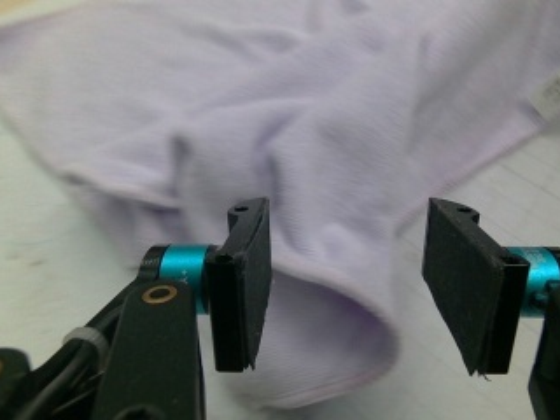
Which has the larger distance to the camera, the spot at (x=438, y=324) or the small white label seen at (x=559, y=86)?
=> The small white label seen at (x=559, y=86)
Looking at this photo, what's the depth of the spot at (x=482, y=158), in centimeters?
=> 21.5 cm
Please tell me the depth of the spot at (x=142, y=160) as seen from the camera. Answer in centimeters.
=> 20.5 cm
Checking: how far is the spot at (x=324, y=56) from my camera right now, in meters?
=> 0.248 m
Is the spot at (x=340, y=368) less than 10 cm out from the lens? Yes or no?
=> No
